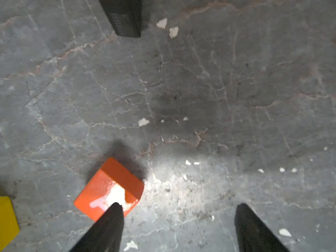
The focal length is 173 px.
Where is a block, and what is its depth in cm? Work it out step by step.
Location: (109, 189)
Edge pixels: (90, 179), (130, 211)
Apparent span = √((130 - 90)² + (211 - 179)²) = 51 px
True span ≈ 3.0 cm
Depth = focal length · true span / apparent span = 173 · 3.0 / 51 = 10.2 cm
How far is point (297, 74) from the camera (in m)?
0.098
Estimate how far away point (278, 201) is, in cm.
11.7
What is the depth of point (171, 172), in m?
0.114
